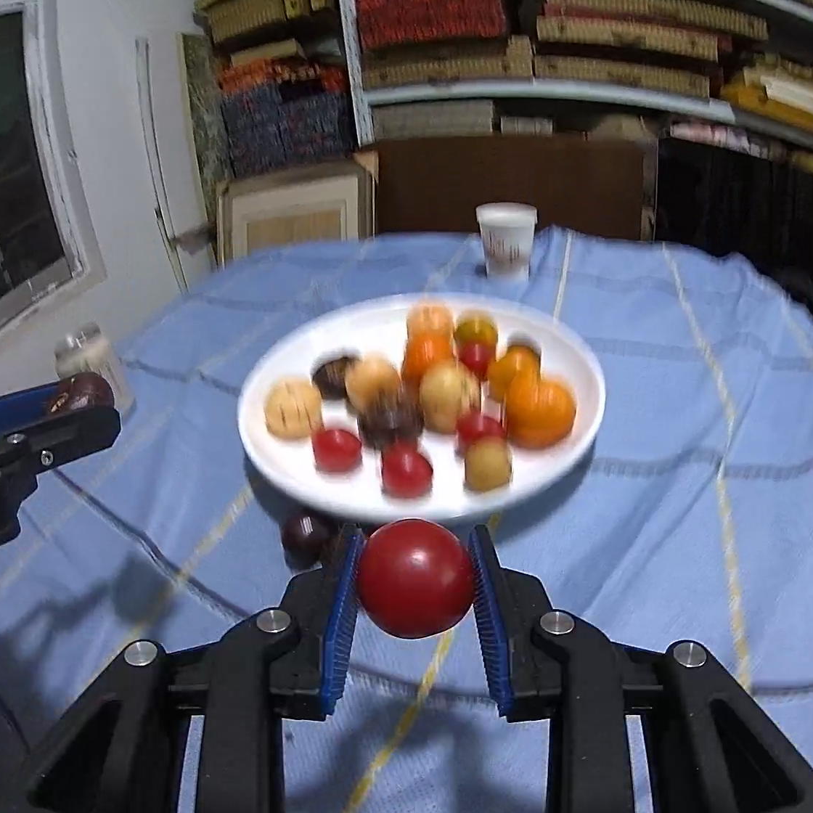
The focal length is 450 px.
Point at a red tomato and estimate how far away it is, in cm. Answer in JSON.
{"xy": [415, 577], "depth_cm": 10.1}
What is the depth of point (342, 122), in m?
1.270
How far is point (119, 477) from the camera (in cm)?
30.6
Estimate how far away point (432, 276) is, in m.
0.555
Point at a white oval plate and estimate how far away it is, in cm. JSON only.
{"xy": [363, 328], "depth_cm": 39.7}
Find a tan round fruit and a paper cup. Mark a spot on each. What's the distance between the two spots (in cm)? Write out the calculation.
Tan round fruit: at (295, 400), depth: about 29.0 cm
Paper cup: at (504, 223), depth: about 47.0 cm
Difference across the image: about 28.2 cm
Depth difference = 47.0 - 29.0 = 18.0 cm
Distance = sqrt(difference across the image^2 + depth difference^2) = sqrt(28.2^2 + 18.0^2) = 33.5 cm
